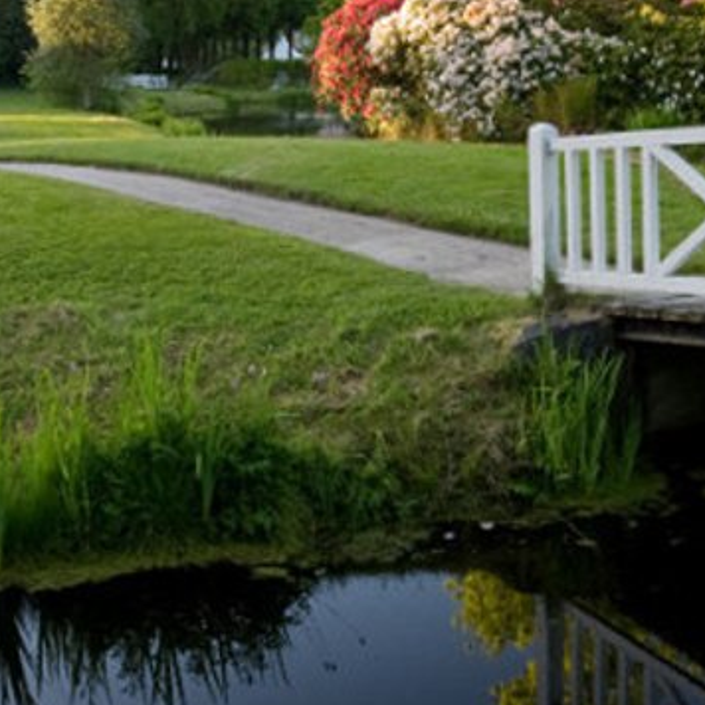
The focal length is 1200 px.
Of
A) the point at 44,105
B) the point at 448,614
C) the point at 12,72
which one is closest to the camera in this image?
the point at 448,614

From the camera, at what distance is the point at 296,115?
29.4 metres

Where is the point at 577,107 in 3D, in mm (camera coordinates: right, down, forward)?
(2835, -3085, 14755)

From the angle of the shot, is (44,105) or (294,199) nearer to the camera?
(294,199)

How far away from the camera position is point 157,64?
162 ft

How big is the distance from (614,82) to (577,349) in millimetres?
10665

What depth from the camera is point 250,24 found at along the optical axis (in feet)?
162

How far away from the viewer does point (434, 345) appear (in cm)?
626

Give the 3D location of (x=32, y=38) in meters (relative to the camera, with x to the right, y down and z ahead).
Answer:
(-9.70, -9.57, 36.52)

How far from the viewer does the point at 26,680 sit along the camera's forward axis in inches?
178

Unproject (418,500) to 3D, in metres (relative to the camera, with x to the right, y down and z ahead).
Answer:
(0.31, 0.66, 5.54)

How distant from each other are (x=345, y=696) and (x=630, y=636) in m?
1.10

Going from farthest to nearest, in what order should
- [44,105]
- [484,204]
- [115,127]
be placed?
1. [44,105]
2. [115,127]
3. [484,204]

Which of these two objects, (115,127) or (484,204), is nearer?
(484,204)

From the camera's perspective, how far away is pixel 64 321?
6.96 metres

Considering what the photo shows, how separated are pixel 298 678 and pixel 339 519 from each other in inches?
42.9

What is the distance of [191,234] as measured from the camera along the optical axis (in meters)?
8.66

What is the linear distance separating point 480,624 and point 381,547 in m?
0.71

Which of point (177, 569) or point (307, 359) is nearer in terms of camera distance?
point (177, 569)

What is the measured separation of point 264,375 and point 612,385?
176 cm

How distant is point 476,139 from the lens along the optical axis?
16156 mm

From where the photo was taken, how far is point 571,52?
1587cm

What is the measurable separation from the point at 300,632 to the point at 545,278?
259 cm
